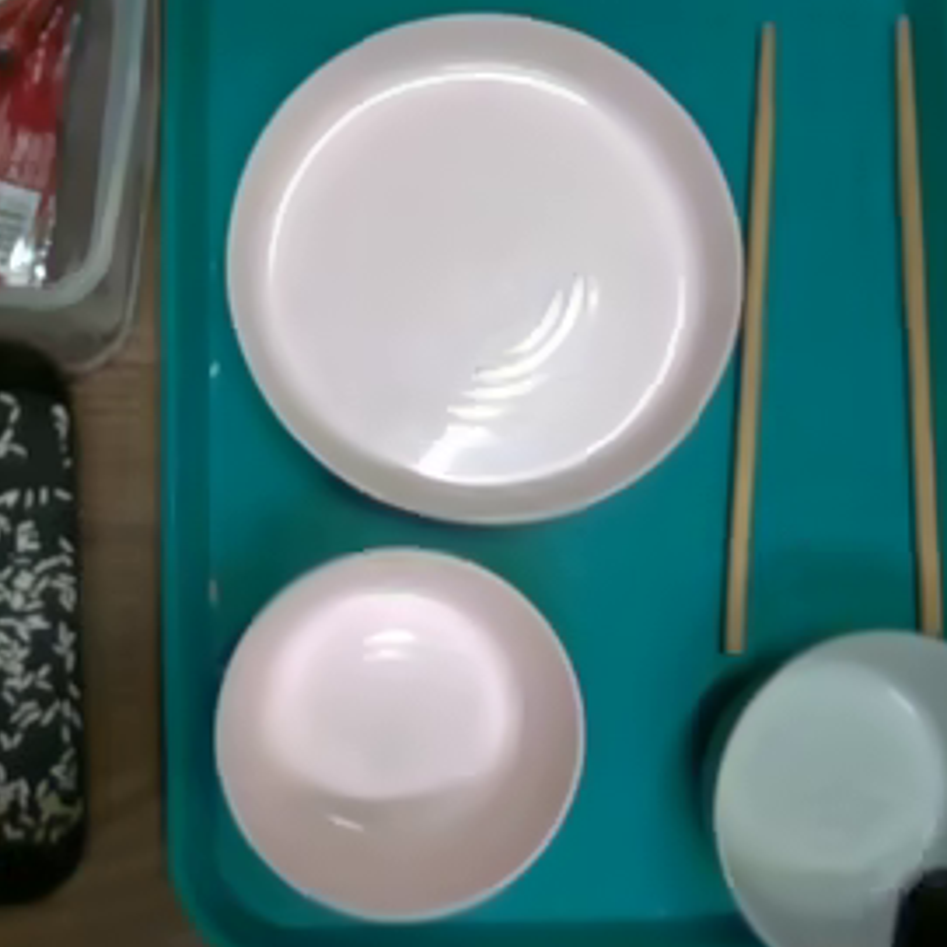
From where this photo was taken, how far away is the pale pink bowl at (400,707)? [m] 0.41m
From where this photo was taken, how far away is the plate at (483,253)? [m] 0.42m
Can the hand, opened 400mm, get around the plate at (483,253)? yes
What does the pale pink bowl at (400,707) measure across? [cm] 12cm
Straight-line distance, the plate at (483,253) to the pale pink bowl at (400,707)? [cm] 17cm
